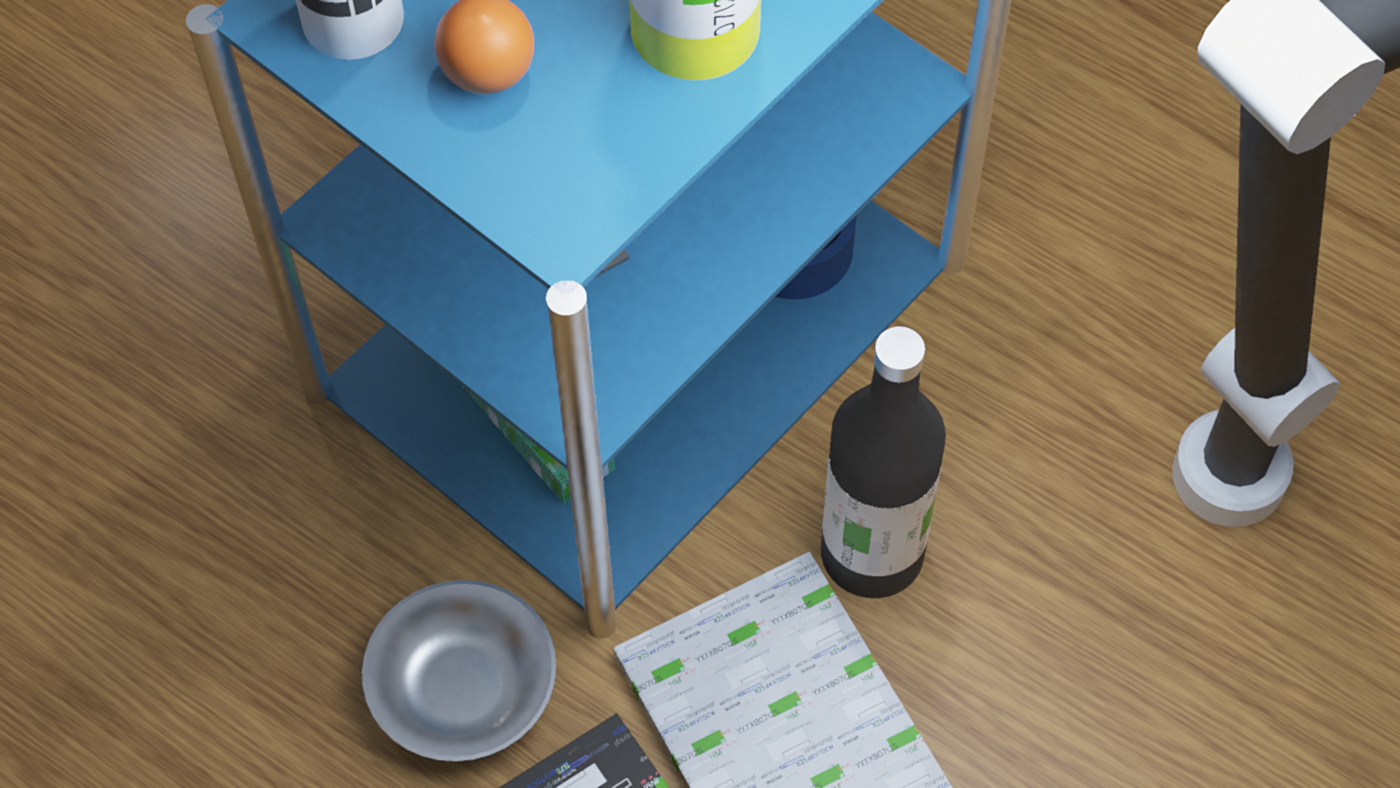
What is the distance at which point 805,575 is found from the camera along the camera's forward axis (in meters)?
1.736

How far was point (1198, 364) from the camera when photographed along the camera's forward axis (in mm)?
1837

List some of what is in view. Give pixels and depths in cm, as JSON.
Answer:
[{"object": "bottle", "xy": [883, 475], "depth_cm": 157.8}]

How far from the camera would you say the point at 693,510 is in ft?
5.818

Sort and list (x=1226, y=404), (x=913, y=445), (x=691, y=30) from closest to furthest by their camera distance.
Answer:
(x=691, y=30) → (x=913, y=445) → (x=1226, y=404)

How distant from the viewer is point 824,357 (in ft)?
6.017

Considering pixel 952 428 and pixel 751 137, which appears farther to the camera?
pixel 952 428

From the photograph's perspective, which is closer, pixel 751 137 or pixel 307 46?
pixel 307 46

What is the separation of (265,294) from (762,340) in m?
0.387

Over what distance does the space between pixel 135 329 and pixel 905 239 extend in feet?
1.966

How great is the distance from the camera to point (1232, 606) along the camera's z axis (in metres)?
1.742

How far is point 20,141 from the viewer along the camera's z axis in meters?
1.940

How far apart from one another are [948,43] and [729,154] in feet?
1.308

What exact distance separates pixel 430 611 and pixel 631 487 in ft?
0.578

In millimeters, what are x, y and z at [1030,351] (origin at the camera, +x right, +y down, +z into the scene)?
(252, -32, 1843)

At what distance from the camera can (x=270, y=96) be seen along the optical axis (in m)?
1.960

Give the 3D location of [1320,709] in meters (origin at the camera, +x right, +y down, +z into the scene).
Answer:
(0.438, 0.223, 1.704)

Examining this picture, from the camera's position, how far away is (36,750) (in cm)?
169.5
